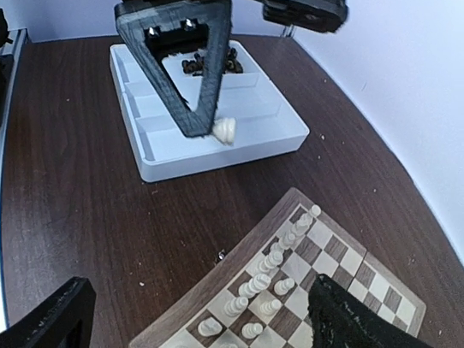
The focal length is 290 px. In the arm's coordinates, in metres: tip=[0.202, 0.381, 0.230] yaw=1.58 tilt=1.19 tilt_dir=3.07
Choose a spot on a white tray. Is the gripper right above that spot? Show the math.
White tray: pixel (271, 129)
Where the gripper would land: (161, 337)
Offset right in the image ≈ 0.169 m
Offset up in the image ≈ 0.322 m
Image right, in the arm's axes = (cos(yaw), sin(yaw)) = (cos(1.58), sin(1.58)) = (-0.009, 1.000)
Image up, in the arm's axes = (-sin(yaw), cos(yaw)) = (-1.000, -0.009)
Move = offset right * image right + offset up * image up = 0.169 * (-0.009, 1.000) + 0.322 * (-1.000, -0.009) = (-0.324, 0.166) m
Target = tip + move = (0.202, 0.381) + (-0.324, 0.166) = (-0.122, 0.547) m
Distance to move = sqrt((-0.324)^2 + 0.166^2) = 0.364 m
Lined up (within 0.02 m)? 0.364 >= 0.02, so no
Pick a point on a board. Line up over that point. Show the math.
Board: pixel (326, 250)
Where the gripper would land: (161, 337)
Offset right in the image ≈ 0.201 m
Offset up in the image ≈ 0.098 m
Image right, in the arm's axes = (cos(yaw), sin(yaw)) = (cos(1.58), sin(1.58)) = (-0.009, 1.000)
Image up, in the arm's axes = (-sin(yaw), cos(yaw)) = (-1.000, -0.009)
Move = offset right * image right + offset up * image up = 0.201 * (-0.009, 1.000) + 0.098 * (-1.000, -0.009) = (-0.100, 0.200) m
Target = tip + move = (0.202, 0.381) + (-0.100, 0.200) = (0.102, 0.581) m
Distance to move = sqrt((-0.100)^2 + 0.200^2) = 0.224 m
Already lined up (within 0.02 m)? 0.224 >= 0.02, so no
